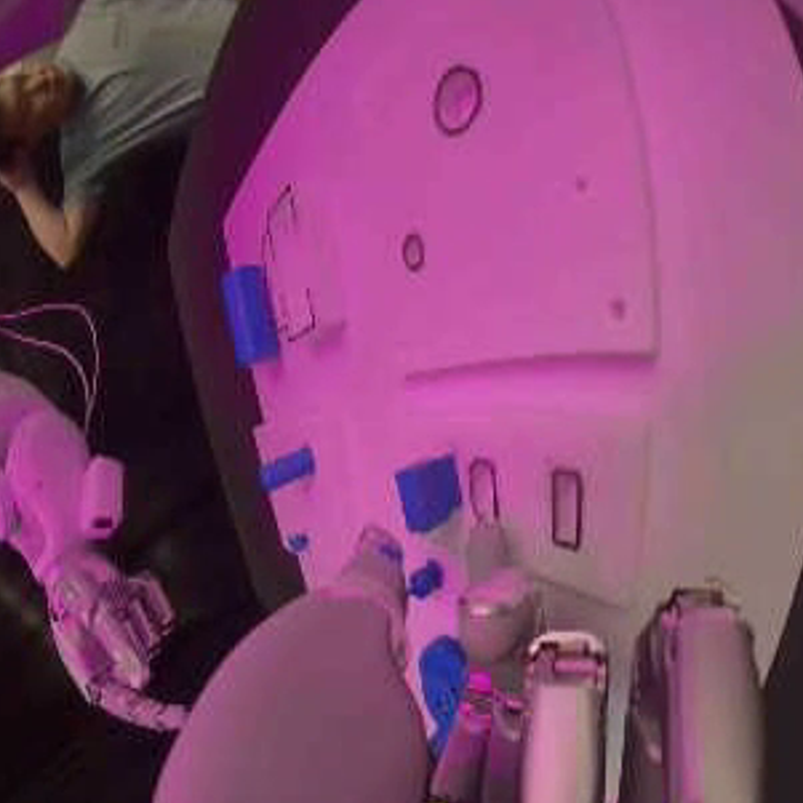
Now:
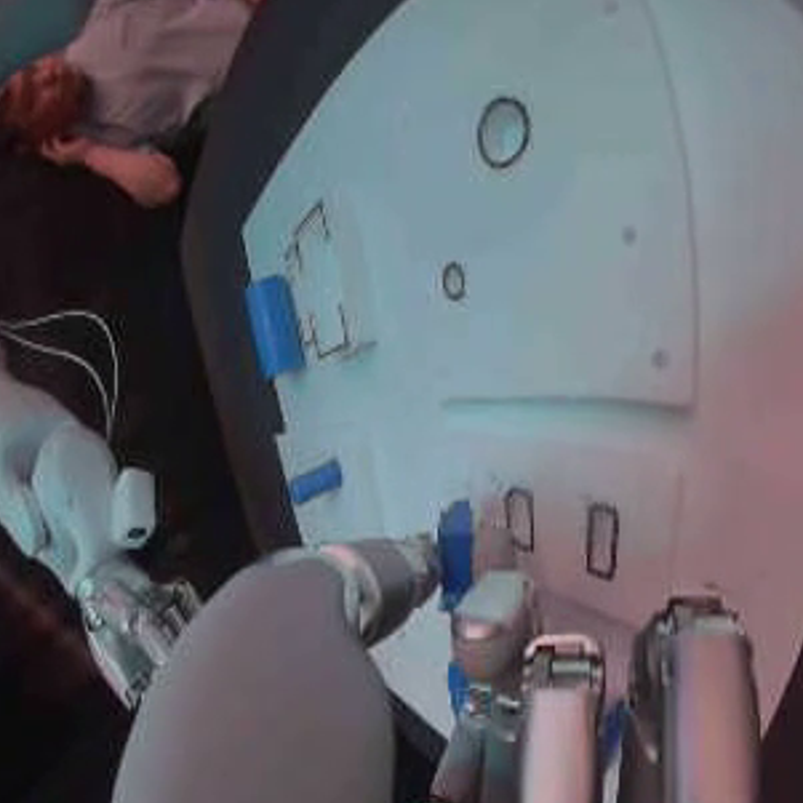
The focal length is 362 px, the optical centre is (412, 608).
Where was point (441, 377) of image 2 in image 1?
[403, 351]
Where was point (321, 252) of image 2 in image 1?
[290, 234]
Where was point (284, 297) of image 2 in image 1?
[260, 285]
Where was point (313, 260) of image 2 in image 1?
[283, 243]
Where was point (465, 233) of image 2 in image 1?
[424, 204]
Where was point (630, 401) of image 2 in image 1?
[590, 356]
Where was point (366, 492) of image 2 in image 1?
[337, 477]
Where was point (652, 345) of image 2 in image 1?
[609, 294]
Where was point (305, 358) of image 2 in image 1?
[279, 345]
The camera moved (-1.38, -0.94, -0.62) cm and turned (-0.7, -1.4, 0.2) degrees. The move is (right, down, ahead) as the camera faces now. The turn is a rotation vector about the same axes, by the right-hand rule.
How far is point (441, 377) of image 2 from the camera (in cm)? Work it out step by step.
Match in image 1: (403, 351)
Lens distortion: too large to triangulate
Depth ≈ 14.9 cm
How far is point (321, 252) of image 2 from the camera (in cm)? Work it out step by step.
Match in image 1: (290, 234)
Lens distortion: too large to triangulate
Depth ≈ 15.4 cm
